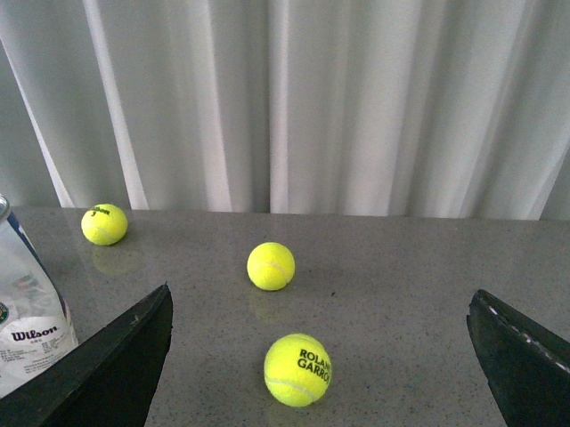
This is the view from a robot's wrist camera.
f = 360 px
The camera is separated from the can at (27, 303) by 279 millimetres.
Along the camera's viewing axis, the point at (109, 189) is 719 millimetres out.
Out of the point at (101, 309) and the point at (242, 122), closest to the camera is the point at (101, 309).
The estimated distance from the can at (27, 303) to the point at (109, 189) is 484 millimetres.
The point at (355, 151) has a depth from the camera of 666 millimetres.
By my estimate, the point at (1, 96) is 606 millimetres from the camera.
